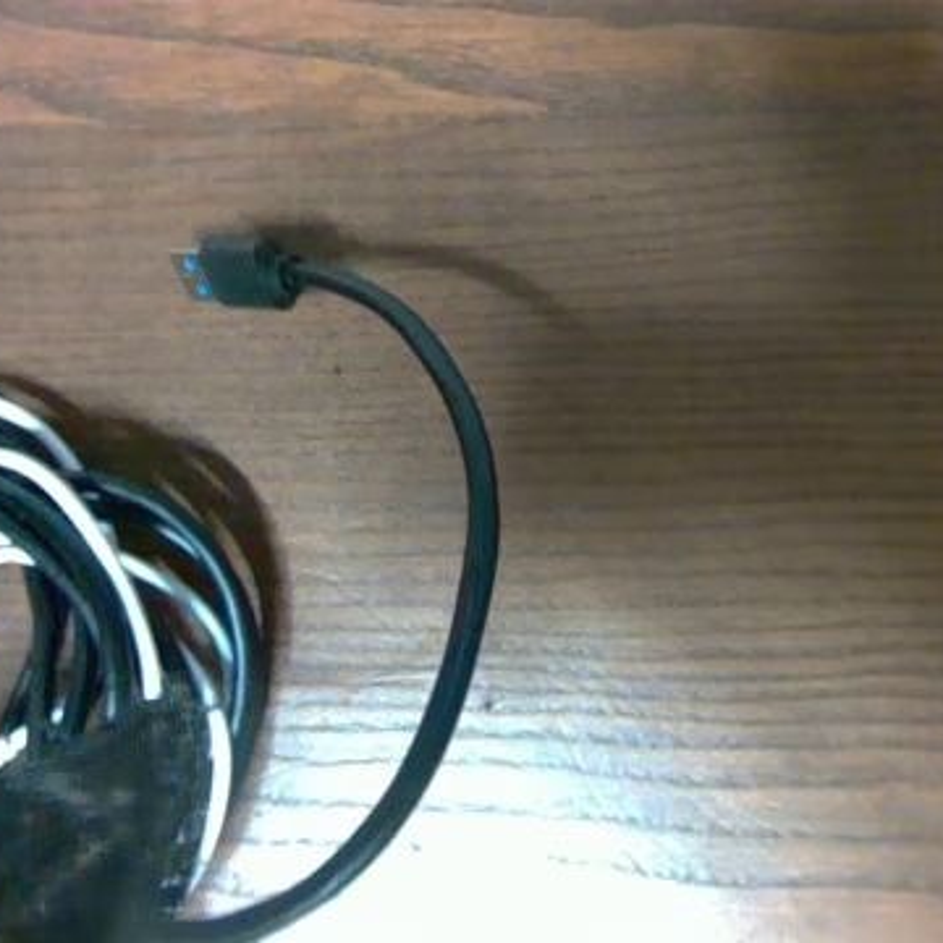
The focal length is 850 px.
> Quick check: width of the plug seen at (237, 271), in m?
About 0.014 meters, judging by the image.
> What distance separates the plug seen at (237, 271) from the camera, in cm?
I'd estimate 18.1 centimeters.
